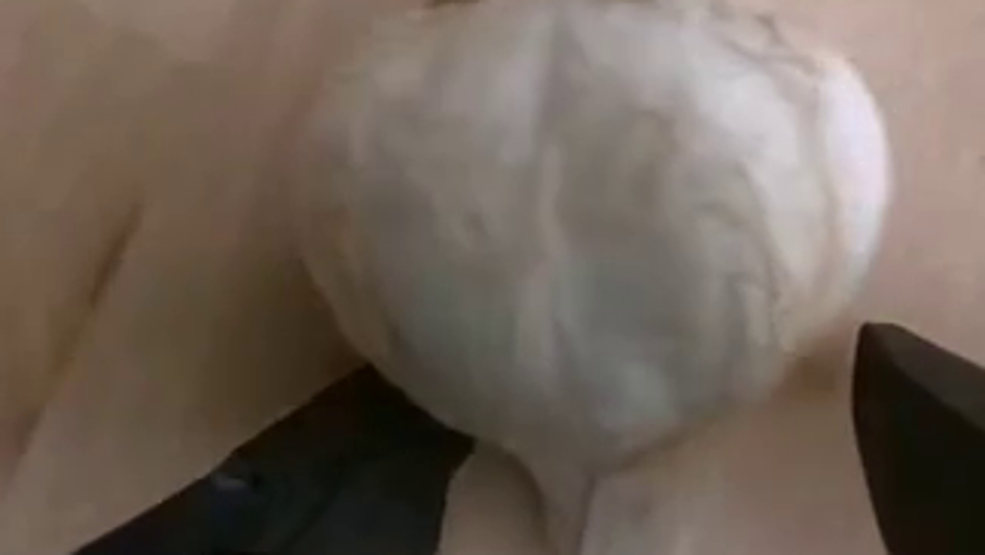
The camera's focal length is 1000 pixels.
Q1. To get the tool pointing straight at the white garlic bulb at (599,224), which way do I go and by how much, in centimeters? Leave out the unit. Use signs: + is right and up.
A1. [-0.5, +2.0]

